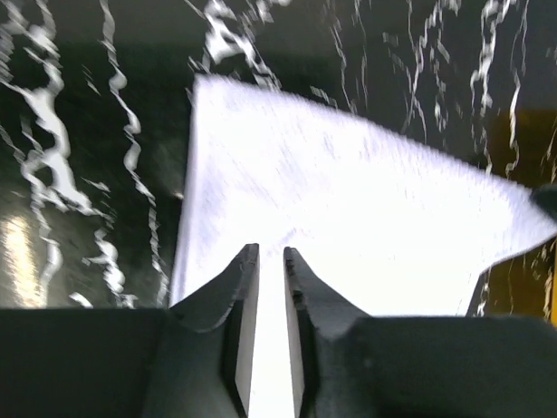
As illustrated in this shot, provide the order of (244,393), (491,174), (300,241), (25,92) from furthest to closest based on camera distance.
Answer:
(491,174) → (300,241) → (25,92) → (244,393)

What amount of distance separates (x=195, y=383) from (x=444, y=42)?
302 mm

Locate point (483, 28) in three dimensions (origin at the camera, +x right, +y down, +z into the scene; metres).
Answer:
(0.166, -0.146, 0.285)

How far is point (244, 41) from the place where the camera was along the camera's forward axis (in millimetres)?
207

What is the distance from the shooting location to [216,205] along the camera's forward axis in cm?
21.0

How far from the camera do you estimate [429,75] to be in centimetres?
26.8

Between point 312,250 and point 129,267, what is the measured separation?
113 millimetres

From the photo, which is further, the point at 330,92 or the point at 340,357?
the point at 330,92

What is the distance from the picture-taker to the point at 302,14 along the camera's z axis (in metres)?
0.220

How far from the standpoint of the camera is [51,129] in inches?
6.78

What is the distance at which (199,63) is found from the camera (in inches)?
7.79

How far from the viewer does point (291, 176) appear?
0.737 ft

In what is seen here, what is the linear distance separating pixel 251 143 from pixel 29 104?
0.114 metres

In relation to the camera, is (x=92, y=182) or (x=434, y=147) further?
(x=434, y=147)

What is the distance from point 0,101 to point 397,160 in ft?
0.746

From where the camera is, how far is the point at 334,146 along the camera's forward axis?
9.11 inches

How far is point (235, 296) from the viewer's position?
0.296 ft

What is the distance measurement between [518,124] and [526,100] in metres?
0.024

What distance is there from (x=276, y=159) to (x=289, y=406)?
6.88 inches

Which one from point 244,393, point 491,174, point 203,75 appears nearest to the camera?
point 244,393

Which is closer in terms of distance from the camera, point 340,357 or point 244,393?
point 340,357

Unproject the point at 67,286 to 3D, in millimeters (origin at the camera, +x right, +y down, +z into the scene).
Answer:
(-112, 41, 184)

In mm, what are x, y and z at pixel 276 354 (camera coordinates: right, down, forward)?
(-1, 98, 237)
